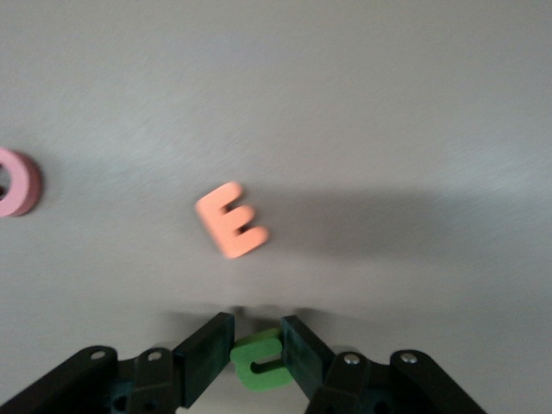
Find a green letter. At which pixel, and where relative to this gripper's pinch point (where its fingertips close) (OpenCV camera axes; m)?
(259, 366), offset (0.001, 0.010, -0.009)

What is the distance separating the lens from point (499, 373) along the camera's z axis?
0.161 metres

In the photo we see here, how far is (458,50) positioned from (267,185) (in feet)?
0.348

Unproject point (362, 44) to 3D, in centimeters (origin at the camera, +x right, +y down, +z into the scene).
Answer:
(3.8, -7.5, 15.0)

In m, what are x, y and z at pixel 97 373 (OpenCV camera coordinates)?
(-0.054, 0.048, 0.098)

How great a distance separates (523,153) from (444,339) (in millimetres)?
95

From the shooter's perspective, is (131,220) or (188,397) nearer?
(188,397)

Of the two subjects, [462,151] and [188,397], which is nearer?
[188,397]

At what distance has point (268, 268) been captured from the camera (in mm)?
159

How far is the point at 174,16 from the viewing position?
15.1 cm

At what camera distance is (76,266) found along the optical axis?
0.527 ft

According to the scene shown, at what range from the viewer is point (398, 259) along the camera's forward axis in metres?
0.158

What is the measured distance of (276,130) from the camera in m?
0.154

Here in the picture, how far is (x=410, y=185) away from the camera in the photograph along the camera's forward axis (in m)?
0.155

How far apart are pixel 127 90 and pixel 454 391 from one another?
0.558ft

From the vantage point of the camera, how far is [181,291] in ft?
0.528

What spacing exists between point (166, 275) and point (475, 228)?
0.486ft
